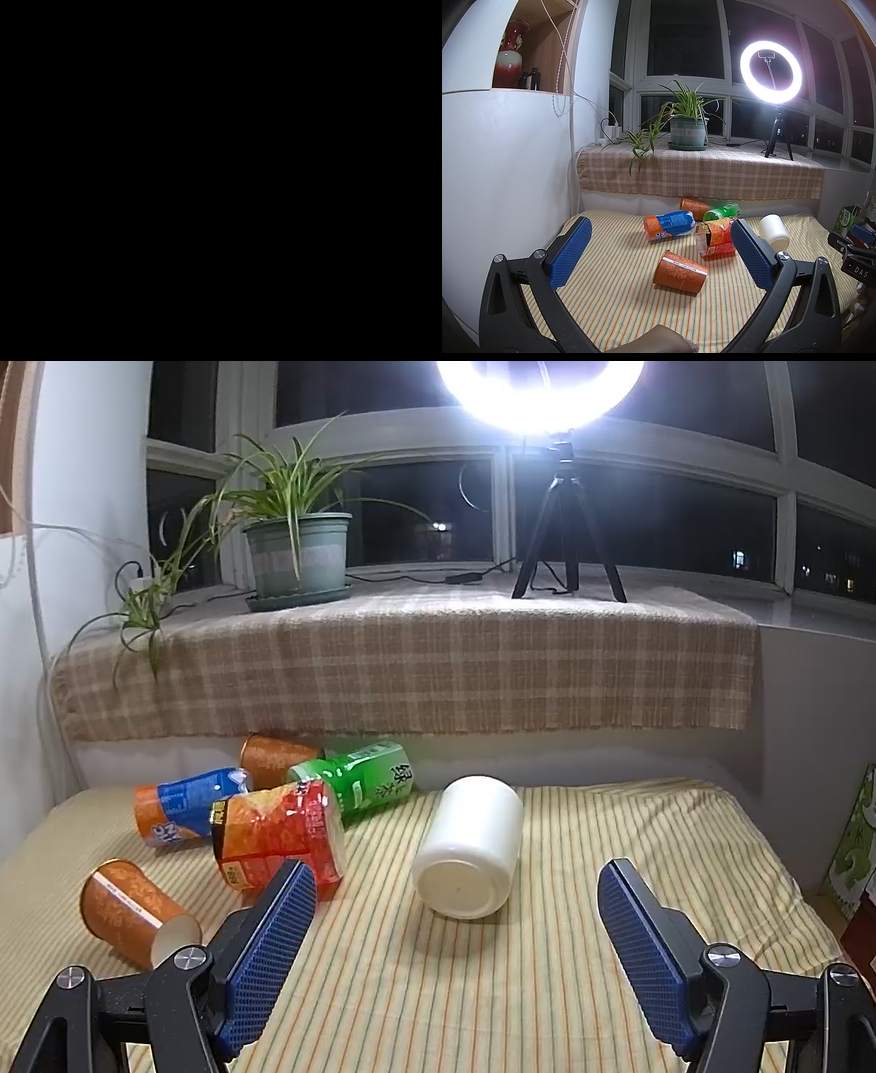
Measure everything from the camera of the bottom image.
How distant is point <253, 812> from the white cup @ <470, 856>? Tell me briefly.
Roughly 16.4 cm in a straight line.
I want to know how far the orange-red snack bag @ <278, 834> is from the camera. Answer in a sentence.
I'd estimate 30.6 cm.
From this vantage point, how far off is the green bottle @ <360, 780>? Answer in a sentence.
The depth is 42.1 cm.
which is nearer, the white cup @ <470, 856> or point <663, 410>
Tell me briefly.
The white cup @ <470, 856>, I think.
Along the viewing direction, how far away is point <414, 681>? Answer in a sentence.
It's roughly 45.8 cm from the lens.
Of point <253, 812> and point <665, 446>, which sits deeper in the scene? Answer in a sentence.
Point <665, 446> is more distant.
